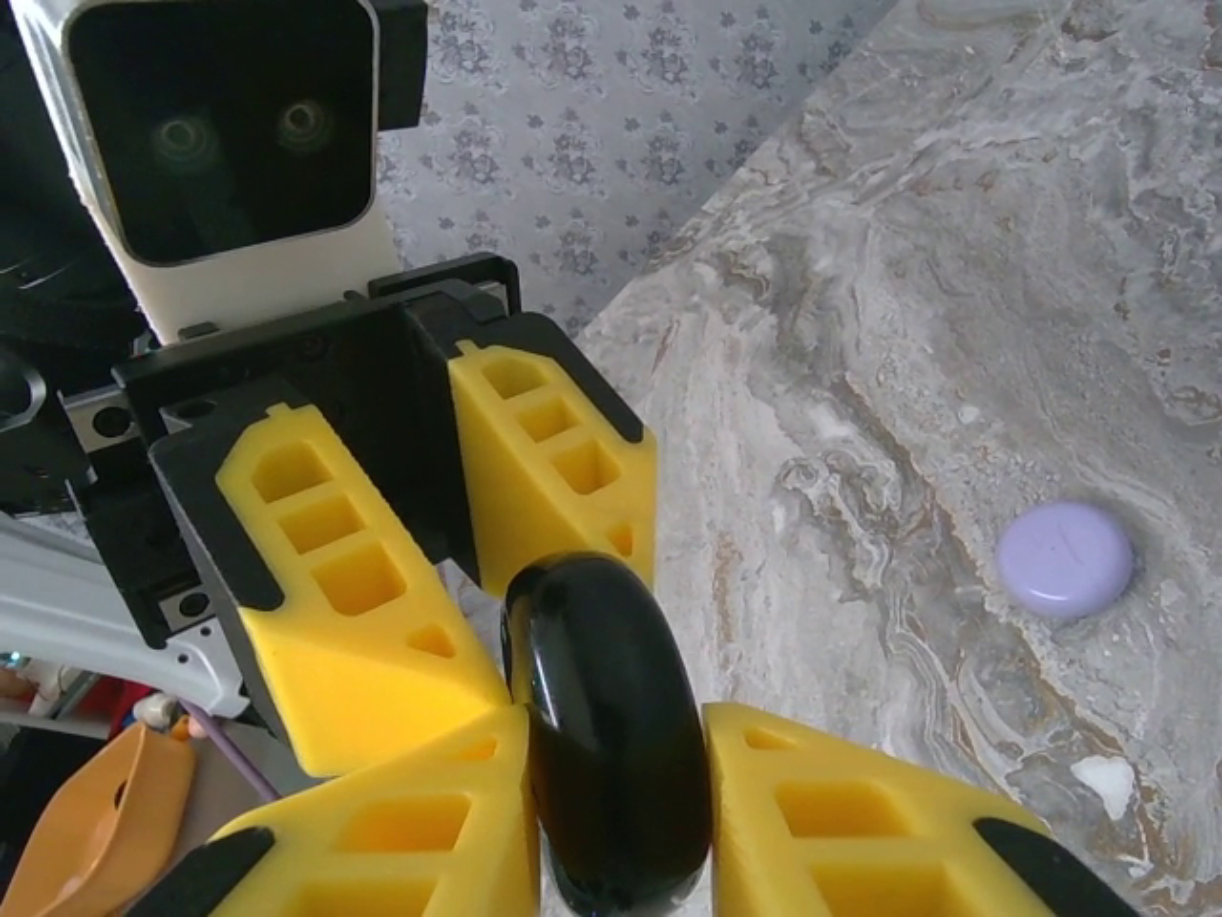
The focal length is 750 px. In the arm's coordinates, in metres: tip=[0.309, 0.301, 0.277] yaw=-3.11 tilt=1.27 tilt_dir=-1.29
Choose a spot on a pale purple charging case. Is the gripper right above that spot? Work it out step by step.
Pale purple charging case: at (1064, 558)
Where the gripper would land: (622, 741)
Offset right in the picture ≈ 0.043 m
Offset up in the picture ≈ 0.133 m
Picture right, in the arm's axes = (cos(yaw), sin(yaw)) = (cos(-3.11), sin(-3.11)) = (-1.000, -0.032)
Picture up, in the arm's axes = (-sin(yaw), cos(yaw)) = (0.032, -1.000)
Move = offset right × picture right + offset up × picture up = 0.043 × (-1.000, -0.032) + 0.133 × (0.032, -1.000) = (-0.039, -0.134) m
New position = tip + move = (0.309, 0.301) + (-0.039, -0.134) = (0.270, 0.167) m
Length of the move = √((-0.039)² + (-0.134)²) = 0.140 m
Lined up (within 0.02 m)? 0.140 ≥ 0.02, so no
